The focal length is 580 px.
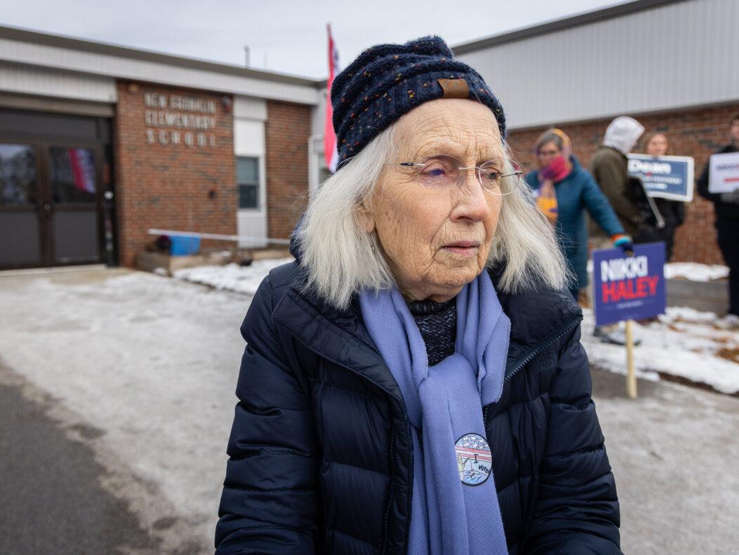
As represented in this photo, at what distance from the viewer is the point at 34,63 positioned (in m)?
9.92

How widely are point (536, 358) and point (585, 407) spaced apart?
0.21 metres

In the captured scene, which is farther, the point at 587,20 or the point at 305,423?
the point at 587,20

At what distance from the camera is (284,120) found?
14060 mm

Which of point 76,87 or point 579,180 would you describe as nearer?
point 579,180

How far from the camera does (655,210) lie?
5.71 metres

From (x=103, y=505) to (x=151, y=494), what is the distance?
0.22 m

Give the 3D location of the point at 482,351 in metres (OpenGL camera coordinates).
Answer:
(0.26, -0.17, -1.37)

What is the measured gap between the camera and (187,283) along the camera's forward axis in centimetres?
968

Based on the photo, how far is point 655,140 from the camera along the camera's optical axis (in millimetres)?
6285

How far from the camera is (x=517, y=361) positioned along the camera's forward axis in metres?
1.36

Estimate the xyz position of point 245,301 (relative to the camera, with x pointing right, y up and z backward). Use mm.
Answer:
(-1739, -335, -8105)

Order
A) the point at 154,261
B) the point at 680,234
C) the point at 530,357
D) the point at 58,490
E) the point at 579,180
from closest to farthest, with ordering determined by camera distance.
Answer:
the point at 530,357 < the point at 58,490 < the point at 579,180 < the point at 680,234 < the point at 154,261

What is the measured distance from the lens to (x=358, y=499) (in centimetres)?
131

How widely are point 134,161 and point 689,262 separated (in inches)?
403

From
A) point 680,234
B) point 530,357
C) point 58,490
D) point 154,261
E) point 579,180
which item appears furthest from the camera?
point 154,261

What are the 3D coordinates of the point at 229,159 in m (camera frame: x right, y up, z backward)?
(-3.17, 2.66, -13.05)

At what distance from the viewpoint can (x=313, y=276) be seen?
1.43m

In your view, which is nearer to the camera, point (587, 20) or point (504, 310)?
point (504, 310)

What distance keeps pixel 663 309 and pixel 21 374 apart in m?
5.21

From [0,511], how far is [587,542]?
2.63 m

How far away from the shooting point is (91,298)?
8.27 m

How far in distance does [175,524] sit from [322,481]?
163 cm
